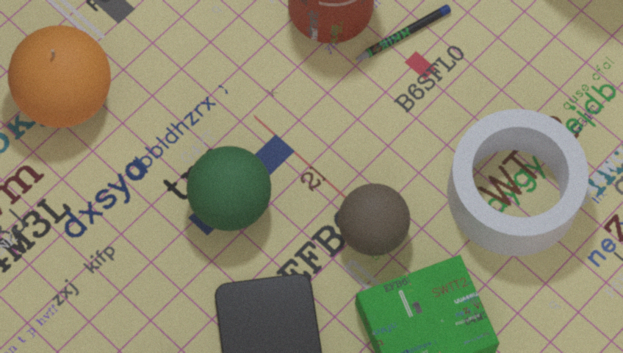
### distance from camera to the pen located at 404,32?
about 1.46 m

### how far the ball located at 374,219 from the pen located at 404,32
about 0.19 m

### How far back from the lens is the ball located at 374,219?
about 1.35 m

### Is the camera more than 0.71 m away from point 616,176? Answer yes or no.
yes

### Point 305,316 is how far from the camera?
about 1.37 m

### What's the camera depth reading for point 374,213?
about 1.35 m

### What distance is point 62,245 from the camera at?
about 1.40 m

